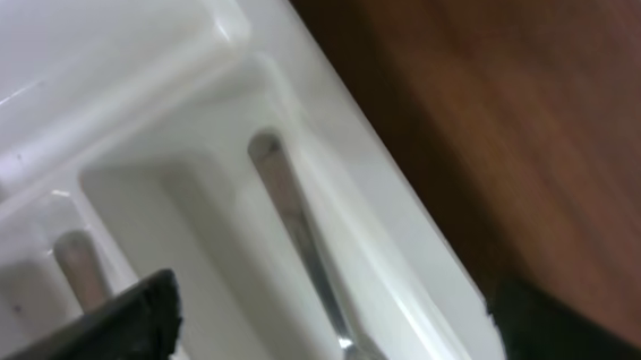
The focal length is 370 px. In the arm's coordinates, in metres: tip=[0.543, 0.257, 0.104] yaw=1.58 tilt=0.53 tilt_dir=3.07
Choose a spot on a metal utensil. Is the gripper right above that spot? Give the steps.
Metal utensil: at (267, 155)
Spot straight below the gripper: (325, 237)
Offset right in the picture ≈ -0.033 m
Offset up in the picture ≈ 0.045 m
Picture right, in the arm's axes = (cos(yaw), sin(yaw)) = (cos(1.58), sin(1.58)) = (-0.009, 1.000)
Picture up, in the arm's axes = (-sin(yaw), cos(yaw)) = (-1.000, -0.009)
Move = offset right * picture right + offset up * picture up = -0.033 * (-0.009, 1.000) + 0.045 * (-1.000, -0.009) = (-0.045, -0.033) m
Target = tip + move = (0.543, 0.257) + (-0.045, -0.033) = (0.498, 0.224) m
Length of the move = sqrt((-0.045)^2 + (-0.033)^2) = 0.056 m
Lined up (within 0.02 m)? 0.056 >= 0.02, so no
